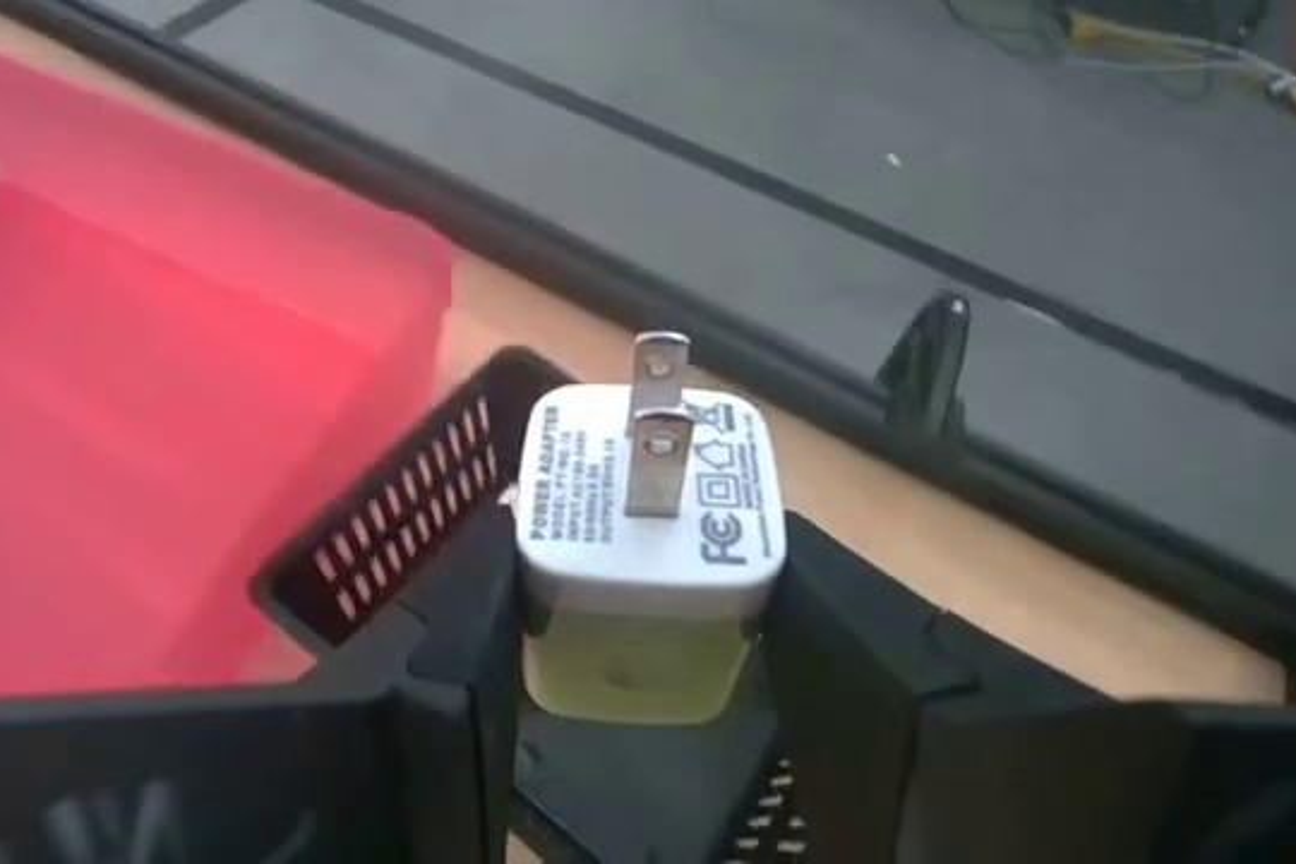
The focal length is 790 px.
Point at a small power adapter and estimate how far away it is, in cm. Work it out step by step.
Position in the image: (649, 507)
Edges: (519, 536), (782, 521)
Size in the image = √((782 - 519)² + (536 - 521)²) = 263 px
True size ≈ 3.1 cm
Distance from the camera = focal length × true size / size in the image = 790 × 3.1 / 263 = 9.3 cm
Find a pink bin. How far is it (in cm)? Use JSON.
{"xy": [121, 315], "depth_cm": 30.2}
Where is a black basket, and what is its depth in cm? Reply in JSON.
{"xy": [632, 793], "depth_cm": 22.5}
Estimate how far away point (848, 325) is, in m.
1.392
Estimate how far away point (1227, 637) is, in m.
0.279
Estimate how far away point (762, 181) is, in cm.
171.9
